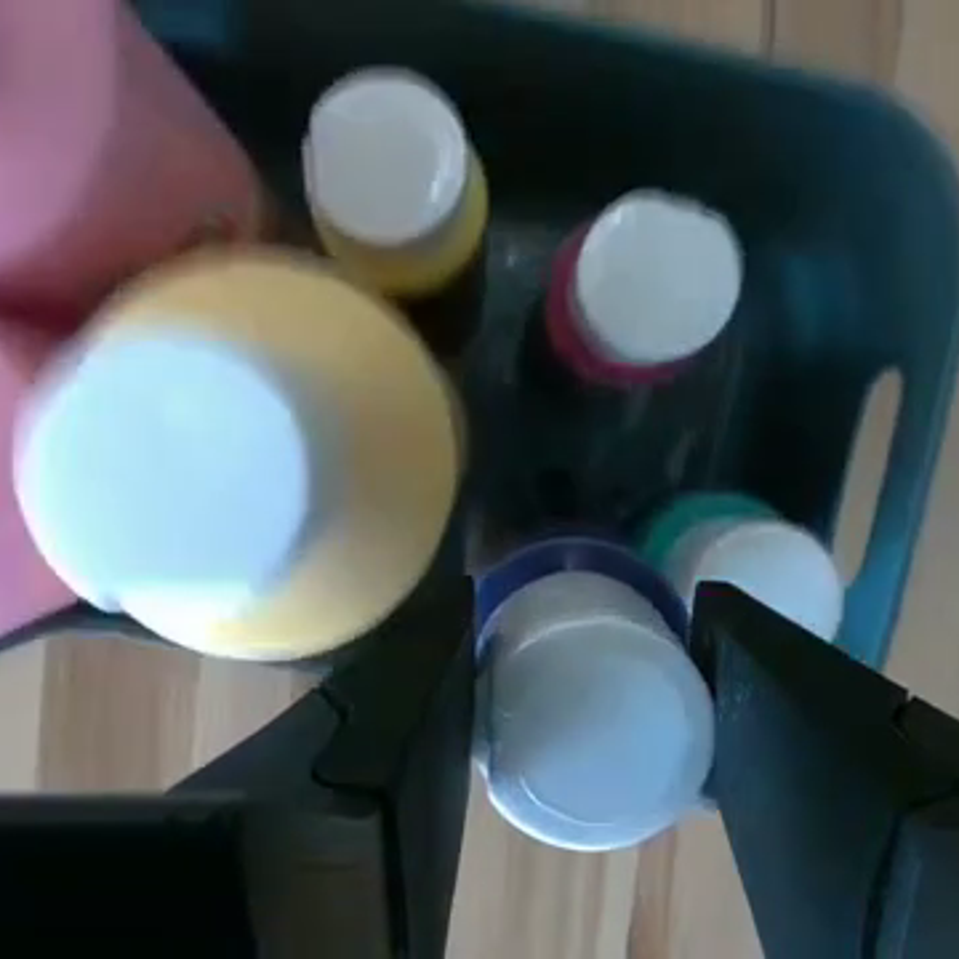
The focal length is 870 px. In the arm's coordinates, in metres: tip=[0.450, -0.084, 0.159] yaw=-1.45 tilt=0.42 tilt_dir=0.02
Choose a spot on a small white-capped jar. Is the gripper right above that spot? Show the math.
Small white-capped jar: at (582, 699)
Going straight down, the gripper lands at: (588, 636)
Offset right in the image ≈ -0.003 m
Offset up in the image ≈ -0.005 m
Image right, in the arm's axes = (cos(yaw), sin(yaw)) = (cos(-1.45), sin(-1.45)) = (0.121, -0.993)
Image up, in the arm's axes = (-sin(yaw), cos(yaw)) = (0.993, 0.121)
Move = offset right · image right + offset up · image up = -0.003 · (0.121, -0.993) + (-0.005) · (0.993, 0.121) = (-0.005, 0.002) m
Goal = tip + move = (0.450, -0.084) + (-0.005, 0.002) = (0.445, -0.082) m
Distance to move = √((-0.005)² + 0.002²) = 0.005 m
Lined up (within 0.02 m)? 0.005 < 0.02, so yes
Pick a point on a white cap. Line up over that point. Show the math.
White cap: at (510, 725)
Going straight down, the gripper lands at: (588, 636)
Offset right in the image ≈ -0.011 m
Offset up in the image ≈ -0.008 m
Image right, in the arm's axes = (cos(yaw), sin(yaw)) = (cos(-1.45), sin(-1.45)) = (0.121, -0.993)
Image up, in the arm's axes = (-sin(yaw), cos(yaw)) = (0.993, 0.121)
Move = offset right · image right + offset up · image up = -0.011 · (0.121, -0.993) + (-0.008) · (0.993, 0.121) = (-0.009, 0.010) m
Goal = tip + move = (0.450, -0.084) + (-0.009, 0.010) = (0.441, -0.074) m
Distance to move = √((-0.009)² + 0.010²) = 0.013 m
Already lined up (within 0.02 m)? 0.013 < 0.02, so yes
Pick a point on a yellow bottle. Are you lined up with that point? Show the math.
Yellow bottle: at (227, 456)
Going straight down, the gripper lands at: (588, 636)
Offset right in the image ≈ -0.037 m
Offset up in the image ≈ 0.020 m
Image right, in the arm's axes = (cos(yaw), sin(yaw)) = (cos(-1.45), sin(-1.45)) = (0.121, -0.993)
Image up, in the arm's axes = (-sin(yaw), cos(yaw)) = (0.993, 0.121)
Move = offset right · image right + offset up · image up = -0.037 · (0.121, -0.993) + 0.020 · (0.993, 0.121) = (0.015, 0.039) m
Goal = tip + move = (0.450, -0.084) + (0.015, 0.039) = (0.465, -0.045) m
Distance to move = √(0.015² + 0.039²) = 0.042 m
Lined up (within 0.02 m)? 0.042 ≥ 0.02, so no
